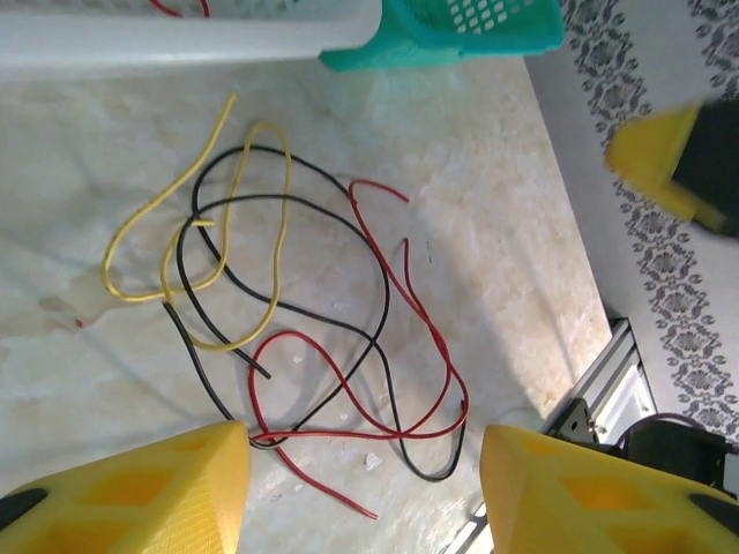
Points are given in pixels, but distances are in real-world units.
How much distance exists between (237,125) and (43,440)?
21.2cm

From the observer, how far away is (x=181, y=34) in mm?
172

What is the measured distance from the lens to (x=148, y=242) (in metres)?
0.253

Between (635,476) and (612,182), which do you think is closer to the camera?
(635,476)

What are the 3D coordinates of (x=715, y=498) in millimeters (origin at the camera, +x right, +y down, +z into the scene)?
(50, 31, 64)

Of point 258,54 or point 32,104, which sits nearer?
point 258,54

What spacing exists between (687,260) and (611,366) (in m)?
0.176

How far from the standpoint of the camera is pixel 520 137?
21.99 inches

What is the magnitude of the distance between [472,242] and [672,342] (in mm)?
416

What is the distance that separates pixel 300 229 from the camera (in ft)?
1.058

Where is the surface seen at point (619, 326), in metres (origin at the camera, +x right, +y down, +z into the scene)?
(0.385, 0.068, 0.674)

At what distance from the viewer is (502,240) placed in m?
0.493

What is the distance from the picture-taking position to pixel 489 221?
1.581ft

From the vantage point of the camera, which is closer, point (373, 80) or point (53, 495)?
point (53, 495)

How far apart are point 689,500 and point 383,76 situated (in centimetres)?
40.9

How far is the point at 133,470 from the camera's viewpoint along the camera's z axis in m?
0.071

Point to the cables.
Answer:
[303,335]

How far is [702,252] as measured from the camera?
1.955 ft

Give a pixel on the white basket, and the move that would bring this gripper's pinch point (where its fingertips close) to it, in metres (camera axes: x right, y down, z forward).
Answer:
(173,35), offset (-0.072, -0.127, 0.076)
